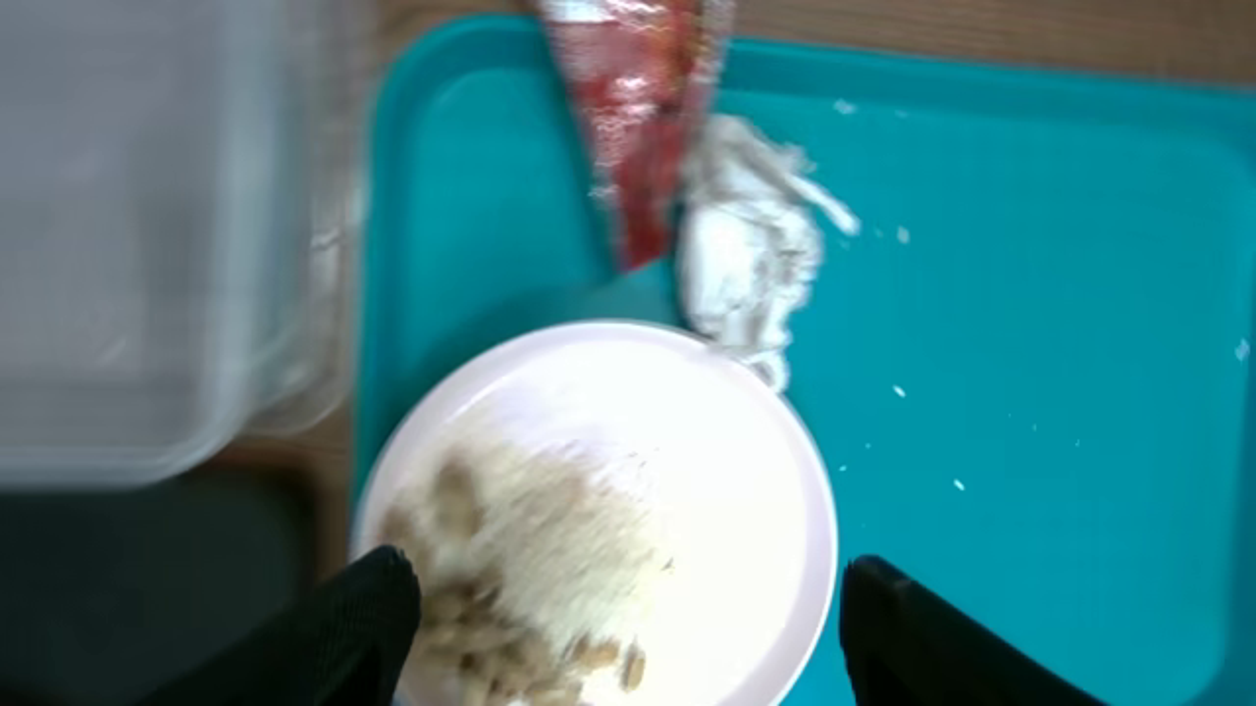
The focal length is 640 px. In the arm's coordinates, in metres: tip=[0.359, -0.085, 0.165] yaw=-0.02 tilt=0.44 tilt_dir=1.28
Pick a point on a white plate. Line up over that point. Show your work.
White plate: at (664, 399)
Where the gripper would land: (574, 427)
Offset right in the picture ≈ 0.035 m
Offset up in the picture ≈ 0.012 m
Picture right, in the arm's axes = (cos(yaw), sin(yaw)) = (cos(-0.02), sin(-0.02)) = (1.000, -0.020)
Picture up, in the arm's axes = (-sin(yaw), cos(yaw)) = (0.020, 1.000)
Move = offset right × picture right + offset up × picture up = 0.035 × (1.000, -0.020) + 0.012 × (0.020, 1.000) = (0.035, 0.011) m
Goal = tip + move = (0.359, -0.085) + (0.035, 0.011) = (0.394, -0.074) m
Distance to move = √(0.035² + 0.011²) = 0.037 m
Already lined up (within 0.02 m)? 0.037 ≥ 0.02, so no
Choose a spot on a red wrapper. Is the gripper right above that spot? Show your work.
Red wrapper: at (638, 50)
Where the gripper would land: (574, 427)
Offset right in the picture ≈ 0.019 m
Offset up in the picture ≈ 0.138 m
Picture right, in the arm's axes = (cos(yaw), sin(yaw)) = (cos(-0.02), sin(-0.02)) = (1.000, -0.020)
Picture up, in the arm's axes = (-sin(yaw), cos(yaw)) = (0.020, 1.000)
Move = offset right × picture right + offset up × picture up = 0.019 × (1.000, -0.020) + 0.138 × (0.020, 1.000) = (0.022, 0.138) m
Goal = tip + move = (0.359, -0.085) + (0.022, 0.138) = (0.381, 0.053) m
Distance to move = √(0.022² + 0.138²) = 0.140 m
Lined up (within 0.02 m)? 0.140 ≥ 0.02, so no
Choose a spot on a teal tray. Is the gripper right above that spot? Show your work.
Teal tray: at (1035, 293)
Where the gripper would land: (574, 427)
Offset right in the picture ≈ 0.205 m
Offset up in the picture ≈ 0.059 m
Picture right, in the arm's axes = (cos(yaw), sin(yaw)) = (cos(-0.02), sin(-0.02)) = (1.000, -0.020)
Picture up, in the arm's axes = (-sin(yaw), cos(yaw)) = (0.020, 1.000)
Move = offset right × picture right + offset up × picture up = 0.205 × (1.000, -0.020) + 0.059 × (0.020, 1.000) = (0.206, 0.055) m
Goal = tip + move = (0.359, -0.085) + (0.206, 0.055) = (0.565, -0.030) m
Distance to move = √(0.206² + 0.055²) = 0.213 m
Lined up (within 0.02 m)? 0.213 ≥ 0.02, so no
